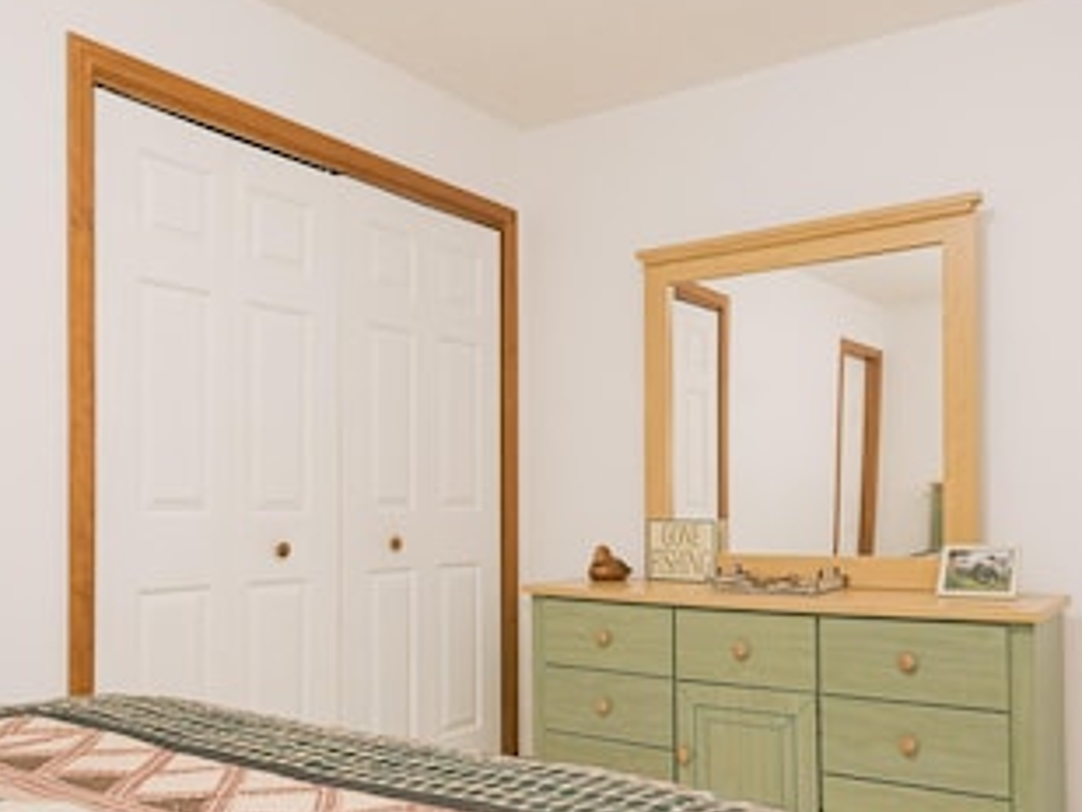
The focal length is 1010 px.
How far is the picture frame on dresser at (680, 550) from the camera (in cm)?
335.0
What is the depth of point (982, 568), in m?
2.779
